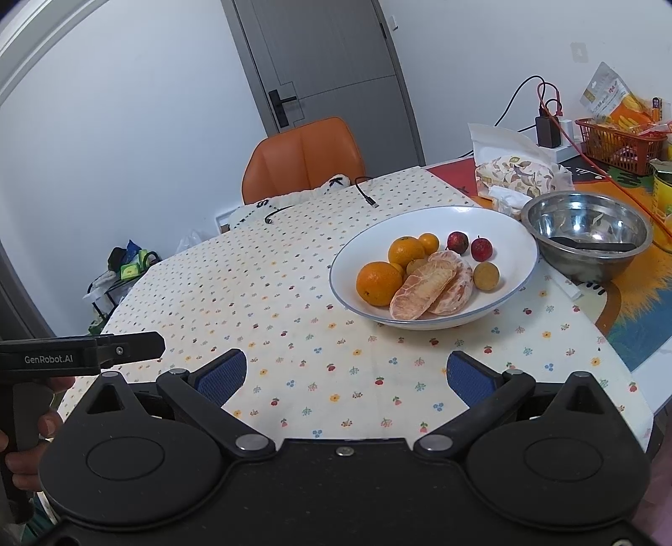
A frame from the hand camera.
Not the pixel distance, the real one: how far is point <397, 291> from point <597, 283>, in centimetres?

Close to 20.4 cm.

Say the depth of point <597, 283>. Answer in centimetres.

Estimated at 23.2 cm.

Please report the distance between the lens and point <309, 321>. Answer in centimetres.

Approximately 32.4 cm.

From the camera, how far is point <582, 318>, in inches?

Looks like 7.9 in.

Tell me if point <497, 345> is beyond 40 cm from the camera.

no

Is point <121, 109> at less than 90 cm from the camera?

no

